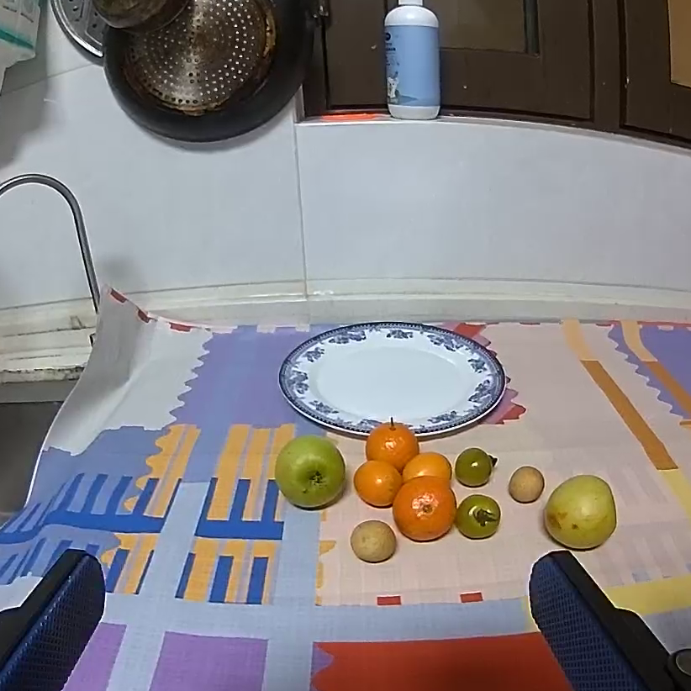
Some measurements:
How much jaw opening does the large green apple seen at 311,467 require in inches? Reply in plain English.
About 1.9 inches across.
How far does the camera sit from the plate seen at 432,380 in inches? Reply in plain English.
Estimated at 19.6 inches.
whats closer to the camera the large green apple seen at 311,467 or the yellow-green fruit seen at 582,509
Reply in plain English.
I'd say the yellow-green fruit.
